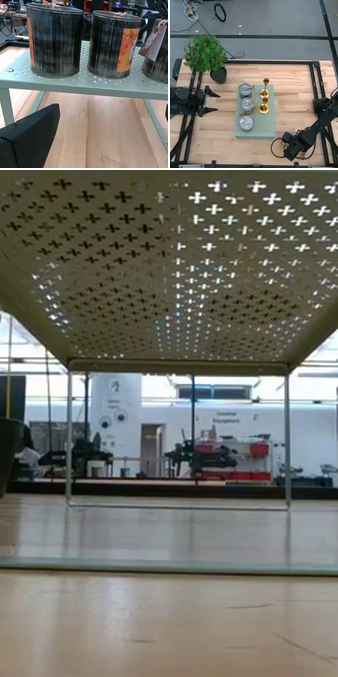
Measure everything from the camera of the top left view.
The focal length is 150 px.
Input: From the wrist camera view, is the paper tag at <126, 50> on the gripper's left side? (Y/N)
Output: N
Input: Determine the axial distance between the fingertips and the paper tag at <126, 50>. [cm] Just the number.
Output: 13.2
